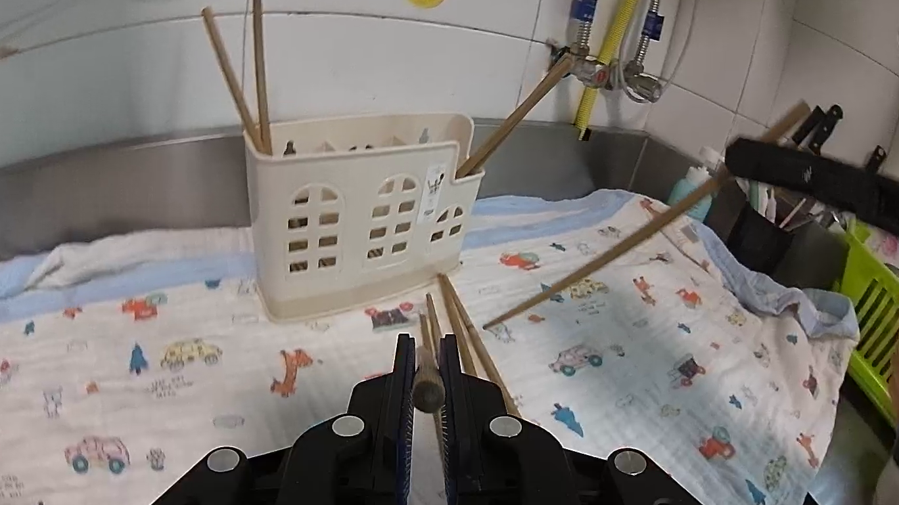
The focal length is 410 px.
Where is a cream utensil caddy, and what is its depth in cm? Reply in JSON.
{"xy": [357, 213], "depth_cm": 28.3}
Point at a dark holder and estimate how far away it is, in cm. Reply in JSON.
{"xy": [760, 232], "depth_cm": 45.9}
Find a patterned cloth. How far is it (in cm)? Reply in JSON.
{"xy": [94, 378], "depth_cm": 21.1}
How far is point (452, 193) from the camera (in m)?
0.329
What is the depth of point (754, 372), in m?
0.326
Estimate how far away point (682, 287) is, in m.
0.441
